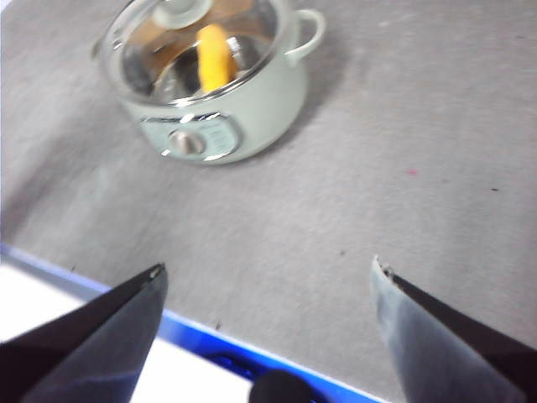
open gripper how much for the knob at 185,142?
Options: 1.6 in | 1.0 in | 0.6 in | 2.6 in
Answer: 1.6 in
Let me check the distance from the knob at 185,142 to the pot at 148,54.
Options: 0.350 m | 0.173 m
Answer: 0.173 m
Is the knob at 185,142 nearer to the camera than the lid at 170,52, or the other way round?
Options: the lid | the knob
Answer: the knob
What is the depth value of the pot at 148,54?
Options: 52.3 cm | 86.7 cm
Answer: 52.3 cm
